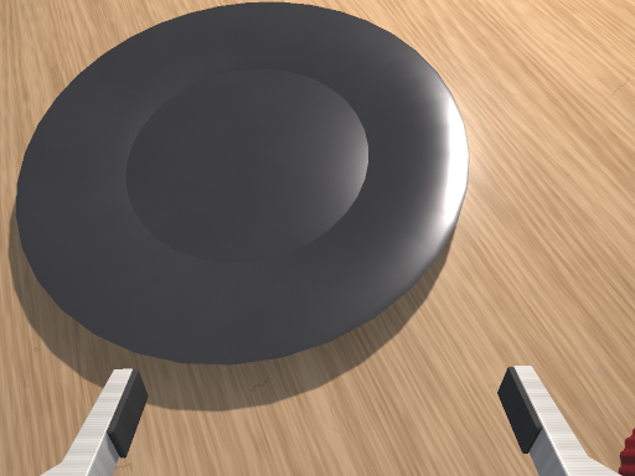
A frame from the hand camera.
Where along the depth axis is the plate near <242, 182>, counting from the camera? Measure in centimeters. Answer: 21.0cm
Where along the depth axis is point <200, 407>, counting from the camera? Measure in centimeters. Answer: 16.5cm
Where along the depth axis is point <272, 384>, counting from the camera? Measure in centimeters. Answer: 16.8cm
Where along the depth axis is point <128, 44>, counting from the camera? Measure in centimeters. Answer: 24.8cm
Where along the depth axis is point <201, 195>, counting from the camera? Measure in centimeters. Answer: 20.8cm
